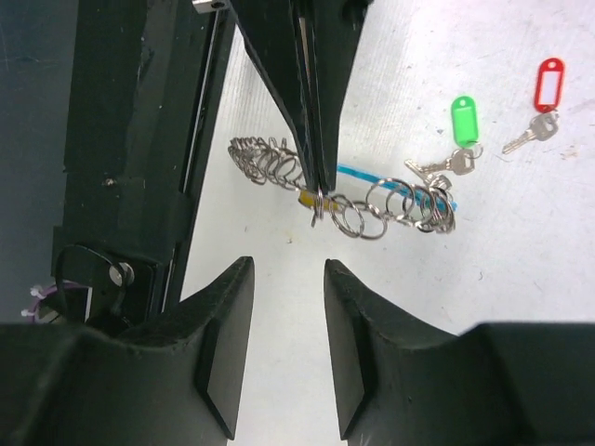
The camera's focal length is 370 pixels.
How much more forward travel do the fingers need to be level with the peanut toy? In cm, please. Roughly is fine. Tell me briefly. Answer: I'd need a view that shows the peanut toy, and this one doesn't.
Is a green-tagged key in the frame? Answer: Yes
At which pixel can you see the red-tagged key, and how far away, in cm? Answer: (548, 84), 34 cm
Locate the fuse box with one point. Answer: I'd need a view that shows the fuse box, and this one doesn't.
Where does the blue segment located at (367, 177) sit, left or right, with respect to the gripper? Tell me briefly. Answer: The blue segment located at (367, 177)? right.
